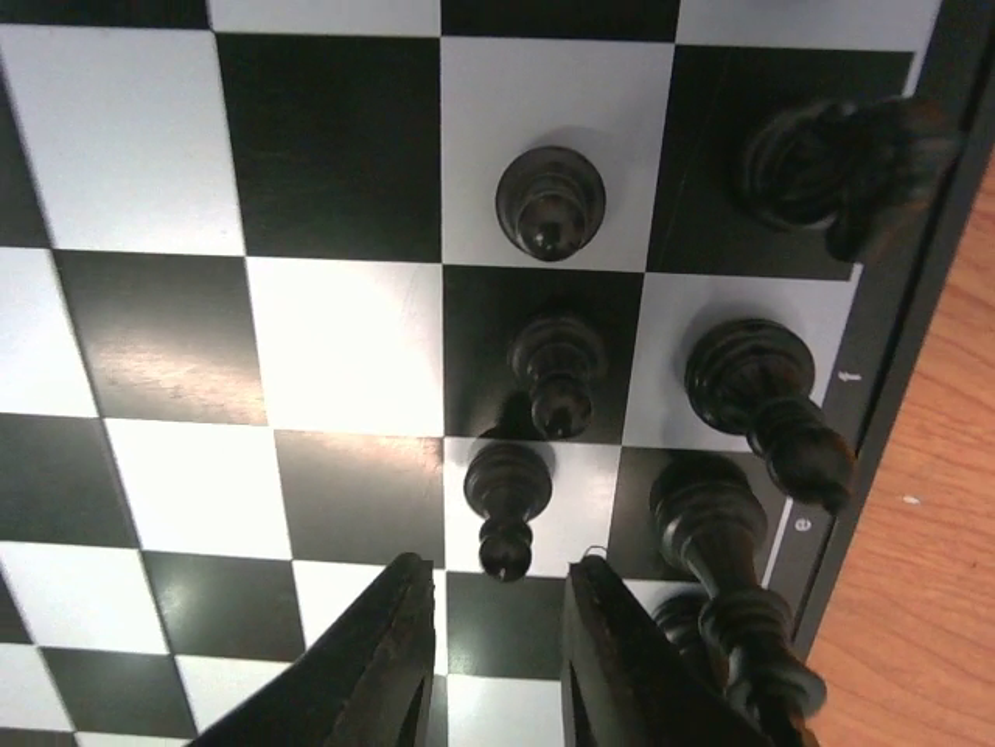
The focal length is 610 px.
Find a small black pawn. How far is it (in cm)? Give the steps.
Pixel: (509, 483)
Endpoints: (482, 568), (520, 445)
Size in pixels = sqrt((520 - 482)^2 + (568 - 445)^2) = 129 px
Real size ≈ 2.2 cm
Depth = focal length * real size / size in pixels = 610 * 2.2 / 129 = 10.4 cm
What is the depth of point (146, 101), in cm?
8.8
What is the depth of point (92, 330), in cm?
10.4
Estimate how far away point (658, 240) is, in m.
0.092
